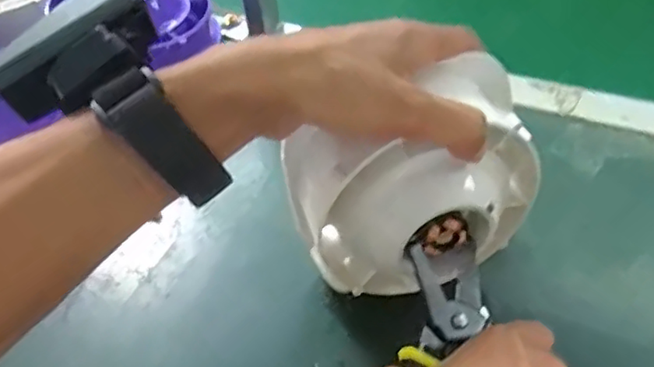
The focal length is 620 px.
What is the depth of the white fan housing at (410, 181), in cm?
34.0
